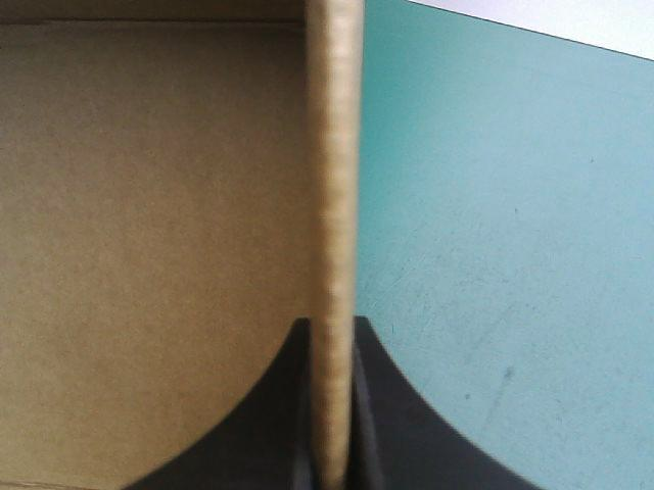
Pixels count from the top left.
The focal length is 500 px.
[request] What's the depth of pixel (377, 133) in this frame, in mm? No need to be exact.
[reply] 521
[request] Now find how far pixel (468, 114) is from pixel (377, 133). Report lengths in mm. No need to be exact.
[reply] 94
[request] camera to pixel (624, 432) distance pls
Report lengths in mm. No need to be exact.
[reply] 376
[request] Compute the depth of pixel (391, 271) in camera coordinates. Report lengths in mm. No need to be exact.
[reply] 454
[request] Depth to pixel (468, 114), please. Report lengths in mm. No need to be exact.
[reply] 516
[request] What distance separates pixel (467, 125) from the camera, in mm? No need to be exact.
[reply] 512
